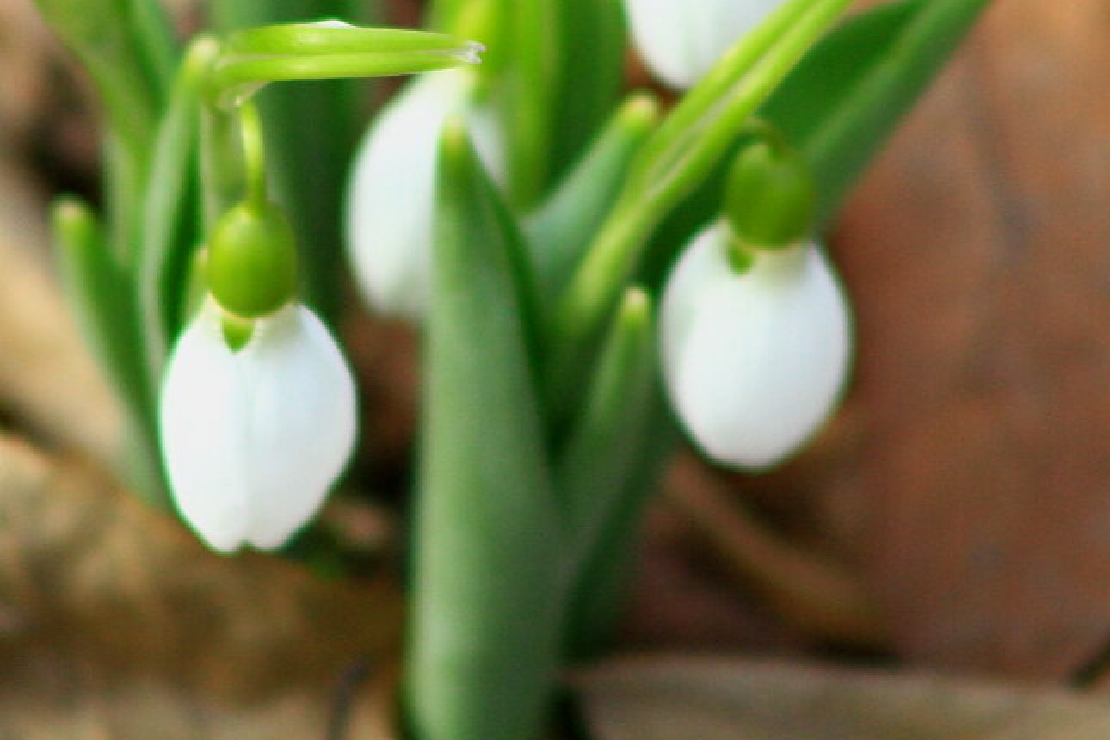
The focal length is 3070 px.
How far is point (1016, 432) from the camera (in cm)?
27.4
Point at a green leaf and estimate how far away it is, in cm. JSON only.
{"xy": [522, 7], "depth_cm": 22.9}
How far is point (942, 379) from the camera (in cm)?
27.7
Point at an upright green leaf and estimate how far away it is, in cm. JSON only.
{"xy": [888, 62], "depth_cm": 22.8}
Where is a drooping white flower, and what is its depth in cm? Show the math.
Position in the image: (410, 188)
Edges: (370, 307), (448, 71)
Span in pixels = √((448 - 370)² + (307 - 71)²) = 249 px
Physical span ≈ 1.9 cm
Depth = focal length · physical span / span in pixels = 3070 · 1.9 / 249 = 23.4 cm
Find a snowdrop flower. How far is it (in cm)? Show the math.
Position in the image: (255, 393)
Edges: (255, 203), (255, 546)
Span in pixels = 546 - 203 = 343 px
Physical span ≈ 2.3 cm
Depth = focal length · physical span / span in pixels = 3070 · 2.3 / 343 = 20.6 cm
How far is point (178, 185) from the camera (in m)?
0.22
